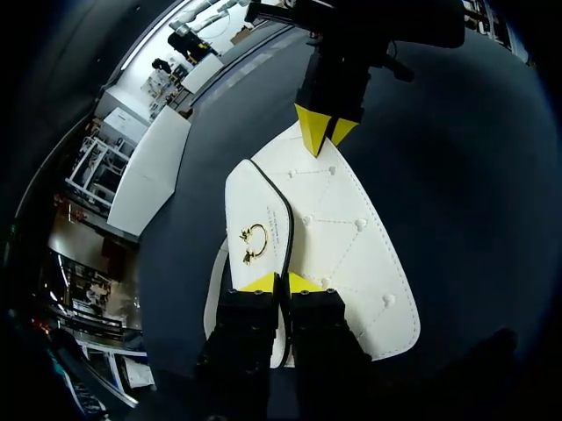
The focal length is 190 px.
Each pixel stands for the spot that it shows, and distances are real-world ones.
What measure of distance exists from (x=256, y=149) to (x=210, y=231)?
15.4 cm

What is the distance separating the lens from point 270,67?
0.457 metres

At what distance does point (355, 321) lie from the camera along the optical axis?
0.087m

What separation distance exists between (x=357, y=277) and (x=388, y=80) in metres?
0.289

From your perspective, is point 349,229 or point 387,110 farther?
point 387,110

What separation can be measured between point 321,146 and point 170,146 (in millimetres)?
545

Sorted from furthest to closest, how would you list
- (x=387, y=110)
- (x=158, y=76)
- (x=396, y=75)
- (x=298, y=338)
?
(x=158, y=76)
(x=387, y=110)
(x=396, y=75)
(x=298, y=338)

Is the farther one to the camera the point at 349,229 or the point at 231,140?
the point at 231,140

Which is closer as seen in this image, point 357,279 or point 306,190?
point 357,279

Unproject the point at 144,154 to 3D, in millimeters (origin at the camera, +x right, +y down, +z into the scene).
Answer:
(-364, -144, 384)

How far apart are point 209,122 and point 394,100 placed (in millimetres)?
518

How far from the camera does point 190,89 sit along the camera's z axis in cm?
110.4

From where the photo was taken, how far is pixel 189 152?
0.503 m

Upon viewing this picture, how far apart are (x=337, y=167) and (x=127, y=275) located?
14.904 ft

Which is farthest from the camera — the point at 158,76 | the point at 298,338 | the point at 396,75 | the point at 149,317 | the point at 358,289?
the point at 158,76

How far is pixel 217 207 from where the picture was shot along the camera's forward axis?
29.4 cm

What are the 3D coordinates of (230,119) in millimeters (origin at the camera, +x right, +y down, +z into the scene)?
(-127, -225, 420)

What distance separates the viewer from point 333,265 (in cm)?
10.9

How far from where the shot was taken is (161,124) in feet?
1.597

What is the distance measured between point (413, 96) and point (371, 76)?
0.295ft

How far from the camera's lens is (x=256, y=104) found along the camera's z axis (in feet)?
1.230

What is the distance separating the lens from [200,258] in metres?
0.271

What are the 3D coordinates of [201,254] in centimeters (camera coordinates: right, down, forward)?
(-12.7, 7.4, 27.2)
